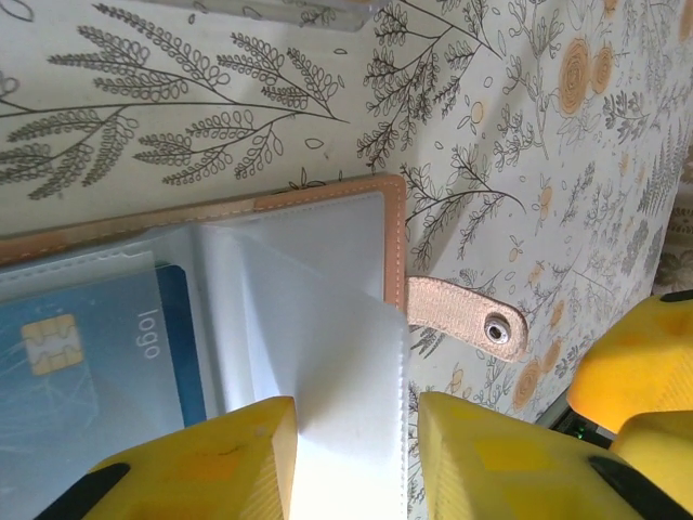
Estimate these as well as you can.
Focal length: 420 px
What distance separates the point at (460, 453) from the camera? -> about 2.6 inches
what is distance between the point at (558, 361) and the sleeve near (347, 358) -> about 12.3 inches
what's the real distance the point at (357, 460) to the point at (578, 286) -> about 11.8 inches
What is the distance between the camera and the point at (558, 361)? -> about 13.4 inches
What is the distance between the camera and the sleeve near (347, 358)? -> about 3.4 inches
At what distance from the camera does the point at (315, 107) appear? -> about 4.8 inches
